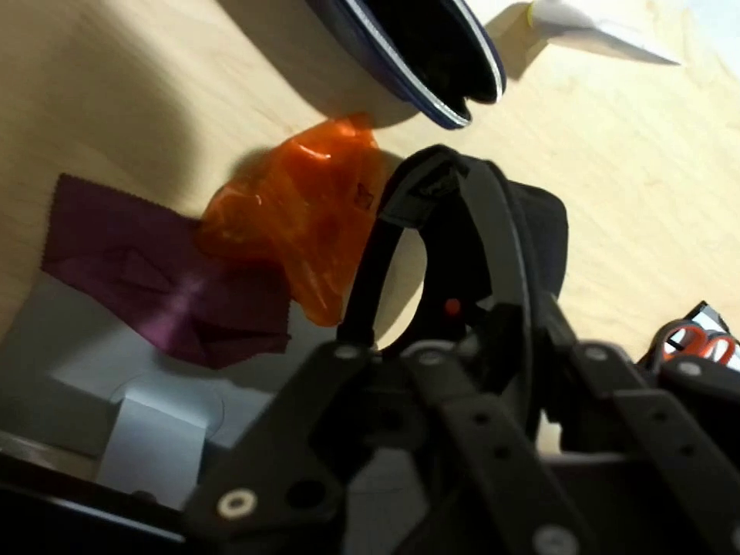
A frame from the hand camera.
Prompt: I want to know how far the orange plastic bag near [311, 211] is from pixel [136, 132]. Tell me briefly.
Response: 119 millimeters or so.

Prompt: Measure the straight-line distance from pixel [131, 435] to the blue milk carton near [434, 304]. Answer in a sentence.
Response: No blue milk carton in view, so I can't say.

